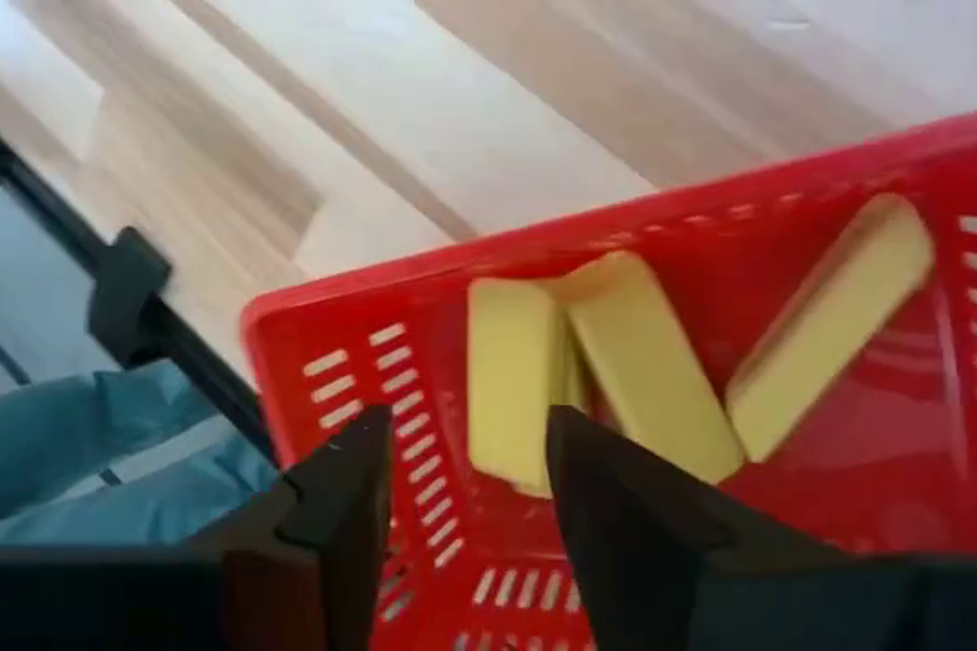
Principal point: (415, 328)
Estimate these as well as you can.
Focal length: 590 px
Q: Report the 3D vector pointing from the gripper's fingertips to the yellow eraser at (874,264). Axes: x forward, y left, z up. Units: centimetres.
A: (0.0, -7.6, 3.0)
